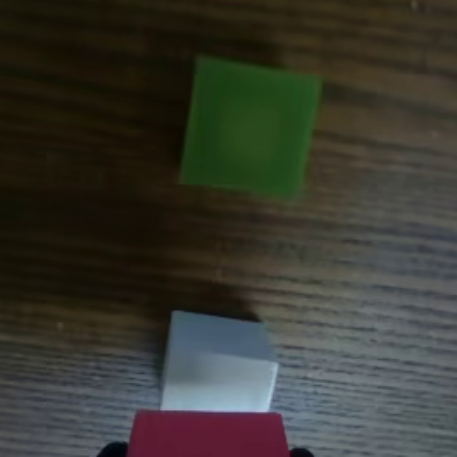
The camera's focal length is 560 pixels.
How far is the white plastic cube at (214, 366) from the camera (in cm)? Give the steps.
Real size ≈ 2.7 cm
Edges: (164, 359), (276, 375)
Apparent size = √((276 − 164)² + (375 − 359)²) = 113 px
Distance = focal length × real size ÷ apparent size = 560 × 2.7 ÷ 113 = 13.4 cm
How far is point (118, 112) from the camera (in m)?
0.141
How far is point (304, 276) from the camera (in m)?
0.153
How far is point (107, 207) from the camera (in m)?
0.146
